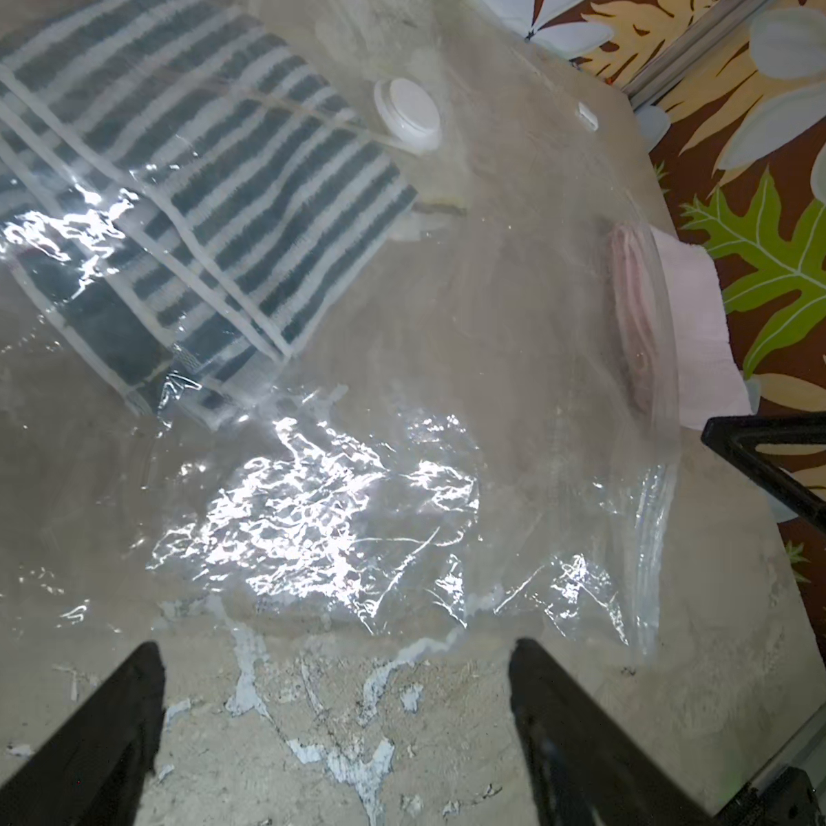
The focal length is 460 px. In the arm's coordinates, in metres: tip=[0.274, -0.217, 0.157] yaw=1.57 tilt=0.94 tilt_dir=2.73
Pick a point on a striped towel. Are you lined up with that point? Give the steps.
Striped towel: pixel (181, 187)
Where the gripper would land if it went straight down: (196, 626)
Error right in the image ≈ -0.038 m
Error up in the image ≈ 0.187 m
Image right, in the arm's axes = (cos(yaw), sin(yaw)) = (cos(1.57), sin(1.57)) = (0.001, 1.000)
Image up, in the arm's axes = (-sin(yaw), cos(yaw)) = (-1.000, 0.001)
Move = error right × image right + error up × image up = -0.038 × (0.001, 1.000) + 0.187 × (-1.000, 0.001) = (-0.187, -0.038) m
Goal = tip + move = (0.274, -0.217) + (-0.187, -0.038) = (0.087, -0.255) m
Length of the move = √((-0.187)² + (-0.038)²) = 0.191 m
Lined up (within 0.02 m)? 0.191 ≥ 0.02, so no
